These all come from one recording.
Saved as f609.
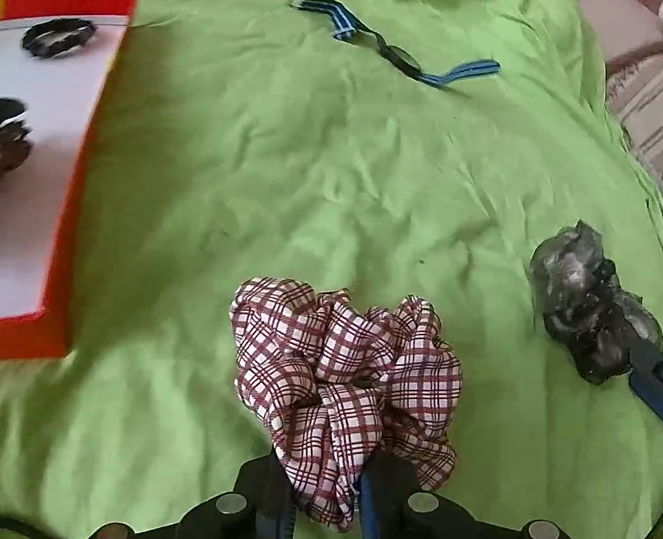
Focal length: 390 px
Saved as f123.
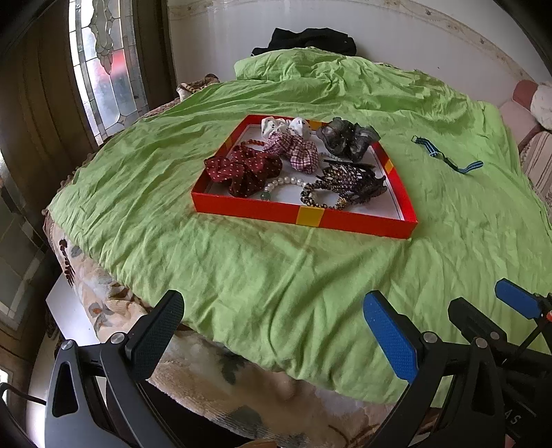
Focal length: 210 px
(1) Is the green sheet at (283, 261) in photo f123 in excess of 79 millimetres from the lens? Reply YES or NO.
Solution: YES
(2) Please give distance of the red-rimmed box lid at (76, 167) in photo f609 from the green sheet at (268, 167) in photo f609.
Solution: I get 98 millimetres.
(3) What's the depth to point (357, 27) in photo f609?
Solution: I'd say 324 millimetres.
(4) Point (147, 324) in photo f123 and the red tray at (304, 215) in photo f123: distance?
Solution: That's roughly 180 millimetres.
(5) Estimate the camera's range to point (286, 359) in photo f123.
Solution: It's 148 millimetres away.
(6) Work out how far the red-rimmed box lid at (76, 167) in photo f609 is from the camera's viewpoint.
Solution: Looks like 114 millimetres.
